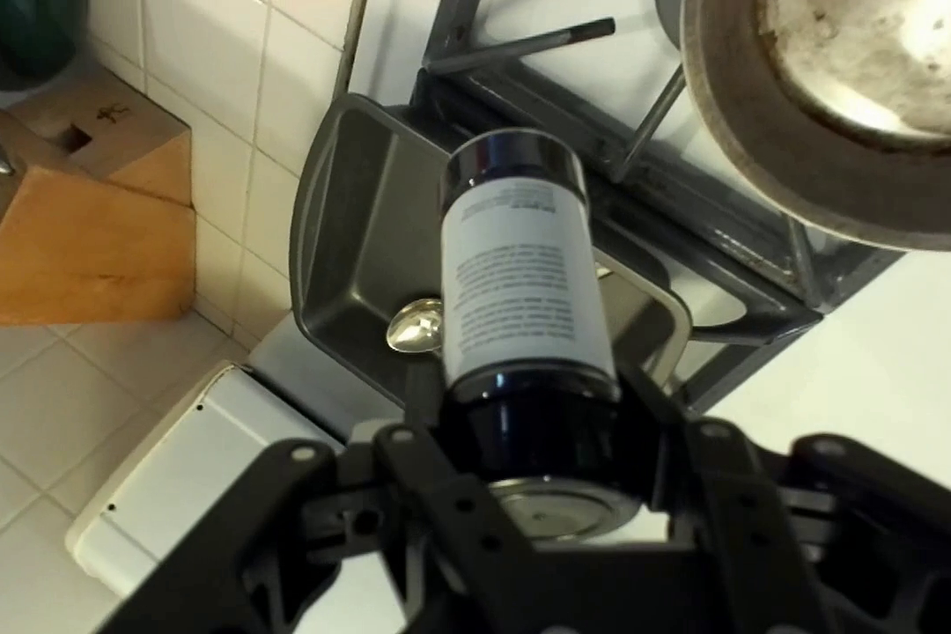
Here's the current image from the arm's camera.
| width across the white printed label @ (524, 313) | 38 mm |
| the white printed label @ (524, 313) distance to camera | 145 mm |
